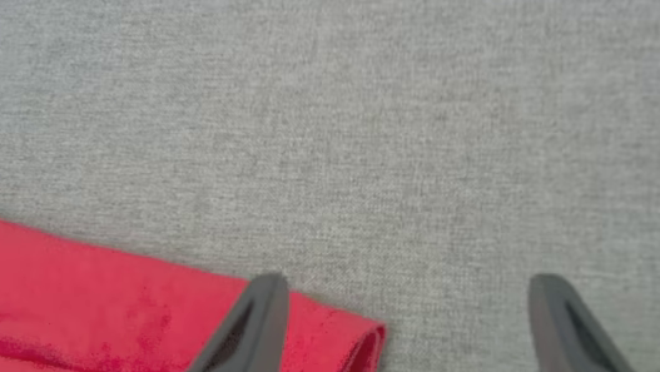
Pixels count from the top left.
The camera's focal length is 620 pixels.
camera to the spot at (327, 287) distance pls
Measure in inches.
7.1 inches.
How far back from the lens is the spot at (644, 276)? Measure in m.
Somewhere near 0.154 metres.
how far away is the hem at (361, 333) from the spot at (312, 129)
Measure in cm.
approx 7.0 centimetres
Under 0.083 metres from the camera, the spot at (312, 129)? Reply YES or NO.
NO.
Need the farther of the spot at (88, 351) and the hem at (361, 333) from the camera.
the spot at (88, 351)
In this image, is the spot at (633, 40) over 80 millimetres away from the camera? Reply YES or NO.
YES.
